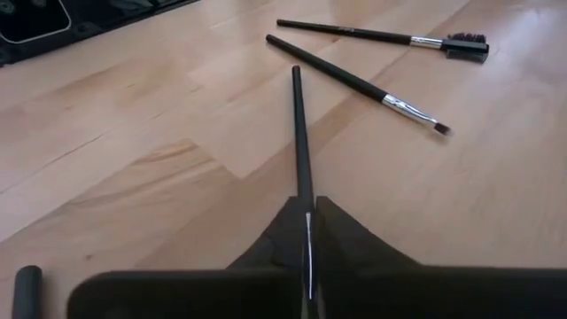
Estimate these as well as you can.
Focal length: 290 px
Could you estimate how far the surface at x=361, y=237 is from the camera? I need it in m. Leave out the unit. 0.074
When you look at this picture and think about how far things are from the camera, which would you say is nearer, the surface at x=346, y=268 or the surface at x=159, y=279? surface at x=159, y=279
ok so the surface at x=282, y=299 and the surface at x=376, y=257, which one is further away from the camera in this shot surface at x=376, y=257
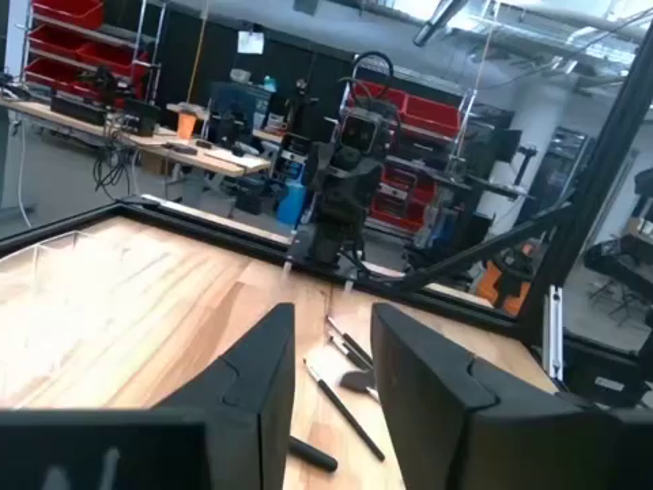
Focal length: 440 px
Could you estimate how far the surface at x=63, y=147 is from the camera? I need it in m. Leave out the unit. 4.163
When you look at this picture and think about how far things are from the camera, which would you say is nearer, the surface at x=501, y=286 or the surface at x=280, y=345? surface at x=280, y=345
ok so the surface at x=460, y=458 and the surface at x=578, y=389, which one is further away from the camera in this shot surface at x=578, y=389
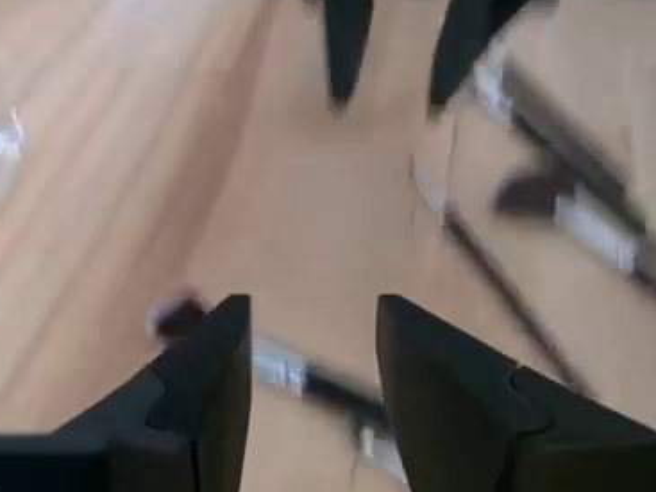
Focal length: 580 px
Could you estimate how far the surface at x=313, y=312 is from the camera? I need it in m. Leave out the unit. 0.255
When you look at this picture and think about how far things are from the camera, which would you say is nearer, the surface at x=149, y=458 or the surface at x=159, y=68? surface at x=149, y=458
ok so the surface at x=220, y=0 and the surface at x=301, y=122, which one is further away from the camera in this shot surface at x=220, y=0
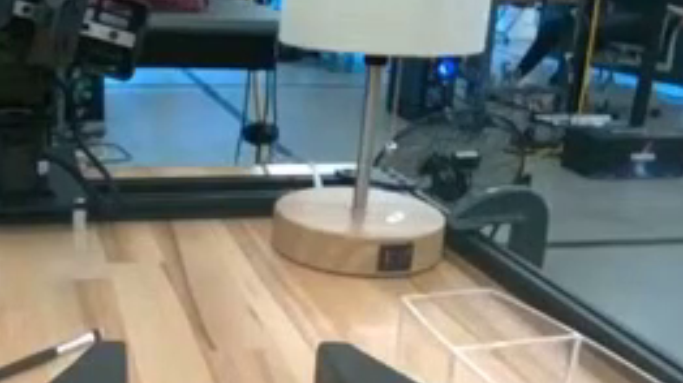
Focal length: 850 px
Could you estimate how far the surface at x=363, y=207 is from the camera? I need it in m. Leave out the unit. 0.718
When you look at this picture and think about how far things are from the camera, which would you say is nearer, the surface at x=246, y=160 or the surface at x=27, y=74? surface at x=27, y=74
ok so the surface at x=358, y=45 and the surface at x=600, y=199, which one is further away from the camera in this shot surface at x=600, y=199
